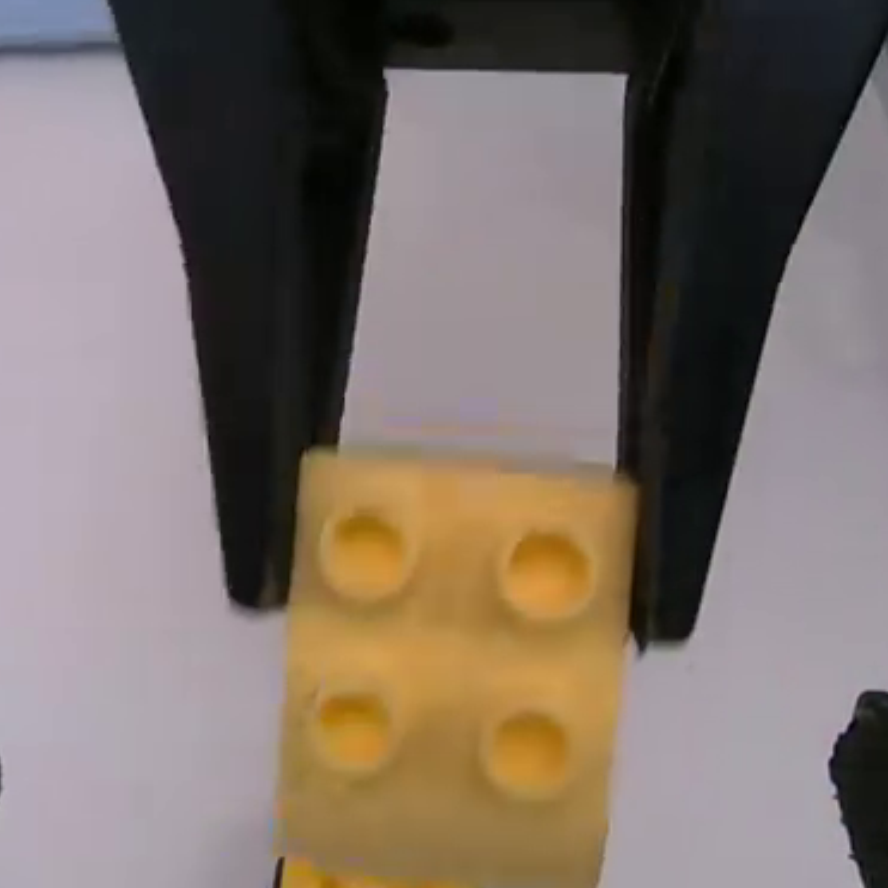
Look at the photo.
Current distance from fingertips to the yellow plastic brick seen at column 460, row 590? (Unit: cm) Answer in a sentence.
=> The straight-line distance between the gripper tips and the yellow plastic brick seen at column 460, row 590 is 2.3 centimetres.
